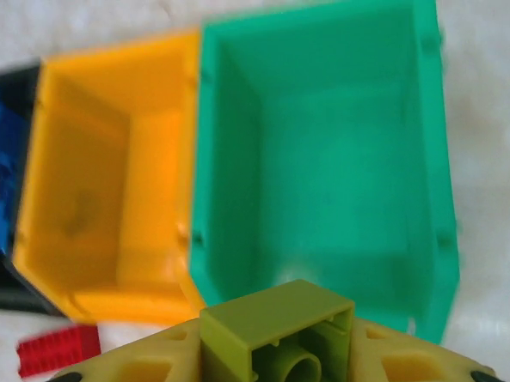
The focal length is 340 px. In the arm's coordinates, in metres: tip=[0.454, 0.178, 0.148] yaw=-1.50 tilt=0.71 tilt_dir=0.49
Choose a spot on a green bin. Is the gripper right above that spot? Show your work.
Green bin: pixel (435, 154)
Going straight down, the gripper lands at: (270, 337)
Offset right in the image ≈ 0.055 m
Offset up in the image ≈ 0.067 m
Image right, in the arm's axes = (cos(yaw), sin(yaw)) = (cos(-1.50), sin(-1.50)) = (0.071, -0.997)
Image up, in the arm's axes = (-sin(yaw), cos(yaw)) = (0.997, 0.071)
Move = offset right × image right + offset up × image up = 0.055 × (0.071, -0.997) + 0.067 × (0.997, 0.071) = (0.071, -0.050) m
New position = tip + move = (0.454, 0.178) + (0.071, -0.050) = (0.525, 0.128) m
Distance to move = √(0.071² + (-0.050)²) = 0.087 m
Lined up (within 0.02 m)? 0.087 ≥ 0.02, so no
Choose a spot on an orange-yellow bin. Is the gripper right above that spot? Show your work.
Orange-yellow bin: pixel (44, 172)
Going straight down, the gripper lands at: (270, 337)
Offset right in the image ≈ -0.173 m
Offset up in the image ≈ 0.082 m
Image right, in the arm's axes = (cos(yaw), sin(yaw)) = (cos(-1.50), sin(-1.50)) = (0.071, -0.997)
Image up, in the arm's axes = (-sin(yaw), cos(yaw)) = (0.997, 0.071)
Move = offset right × image right + offset up × image up = -0.173 × (0.071, -0.997) + 0.082 × (0.997, 0.071) = (0.069, 0.178) m
New position = tip + move = (0.454, 0.178) + (0.069, 0.178) = (0.523, 0.356) m
Distance to move = √(0.069² + 0.178²) = 0.191 m
Lined up (within 0.02 m)? 0.191 ≥ 0.02, so no
